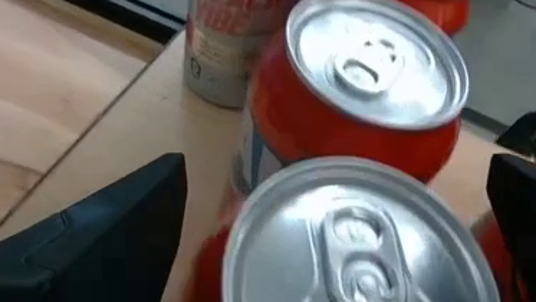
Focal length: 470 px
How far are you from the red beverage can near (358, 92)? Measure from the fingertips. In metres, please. 0.024
